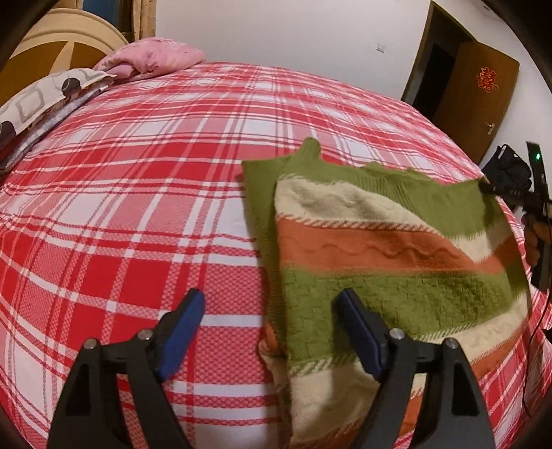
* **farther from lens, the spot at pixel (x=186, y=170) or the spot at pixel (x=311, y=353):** the spot at pixel (x=186, y=170)
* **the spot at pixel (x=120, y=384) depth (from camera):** 7.3 cm
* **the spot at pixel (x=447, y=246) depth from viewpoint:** 12.6 cm
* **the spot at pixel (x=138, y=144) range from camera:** 21.6 cm
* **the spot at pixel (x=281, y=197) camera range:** 15.1 cm
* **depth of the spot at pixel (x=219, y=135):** 24.3 cm
